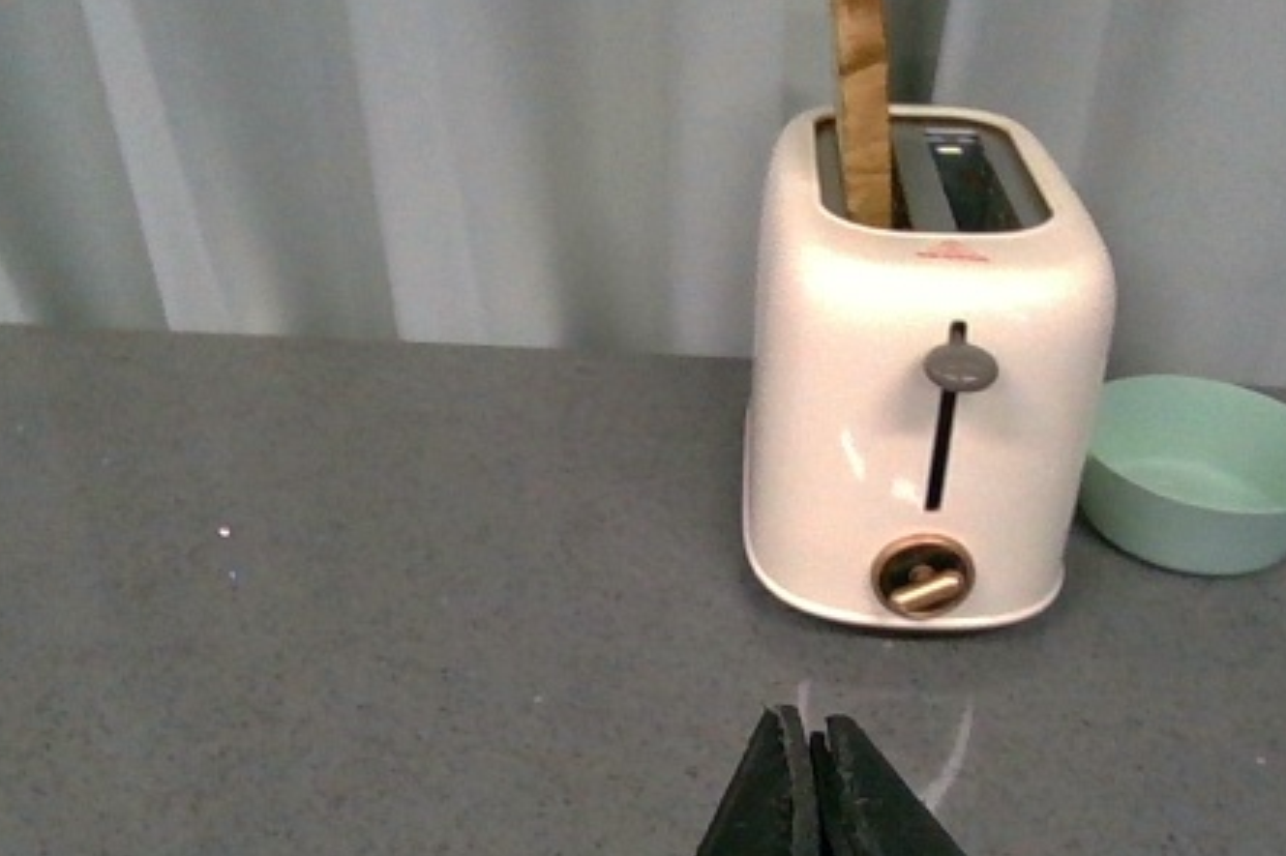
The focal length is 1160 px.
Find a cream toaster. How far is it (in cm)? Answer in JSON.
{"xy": [933, 352], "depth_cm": 38.2}
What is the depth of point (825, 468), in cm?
43.3
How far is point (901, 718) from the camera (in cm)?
44.6
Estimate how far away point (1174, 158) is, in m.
0.61
